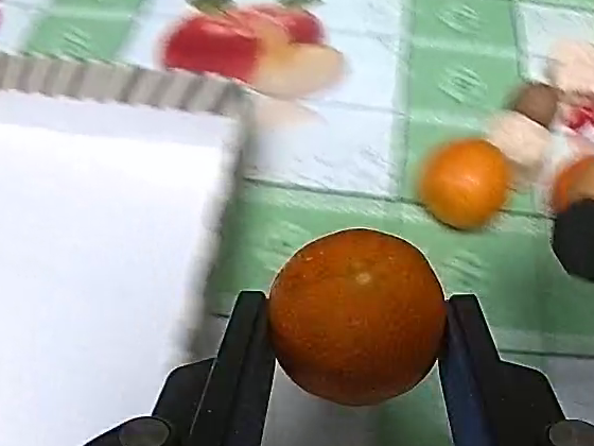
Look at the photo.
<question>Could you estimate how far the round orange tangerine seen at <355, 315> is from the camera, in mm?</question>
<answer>That's 105 mm.</answer>
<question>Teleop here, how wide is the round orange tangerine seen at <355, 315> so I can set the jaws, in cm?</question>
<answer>Best guess: 3.1 cm.</answer>
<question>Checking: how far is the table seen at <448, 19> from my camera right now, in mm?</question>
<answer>Close to 331 mm.</answer>
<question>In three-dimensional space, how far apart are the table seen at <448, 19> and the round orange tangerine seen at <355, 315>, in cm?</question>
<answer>roughly 25.1 cm</answer>
